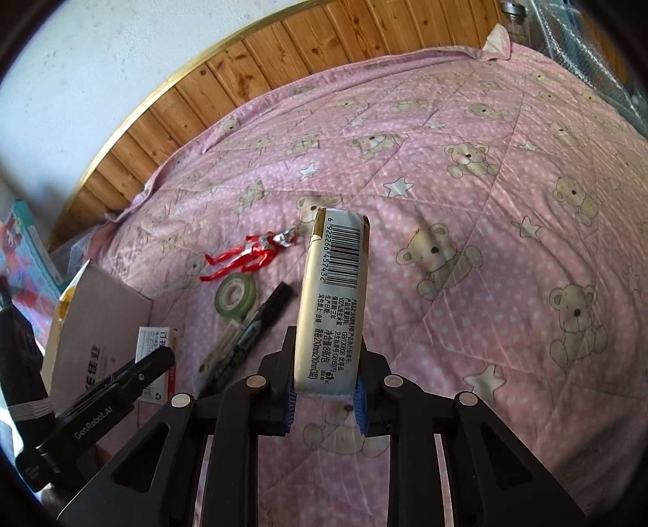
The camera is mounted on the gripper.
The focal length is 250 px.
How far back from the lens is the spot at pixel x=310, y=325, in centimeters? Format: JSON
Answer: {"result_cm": 8.3}
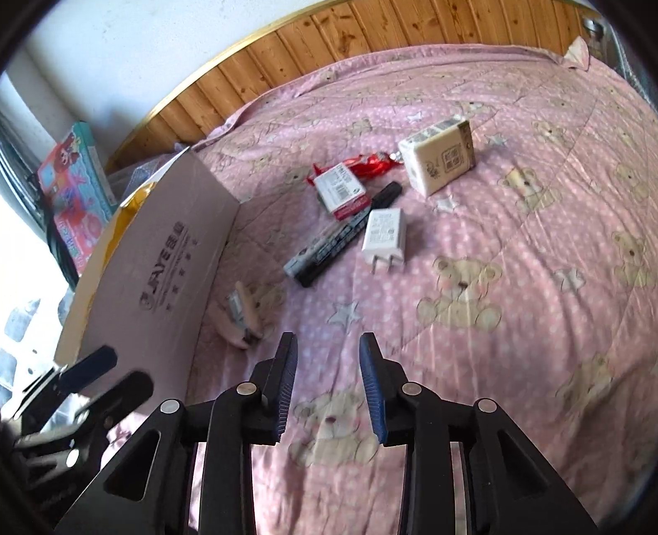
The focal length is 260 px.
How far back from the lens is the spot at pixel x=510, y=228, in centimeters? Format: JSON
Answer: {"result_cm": 16.8}
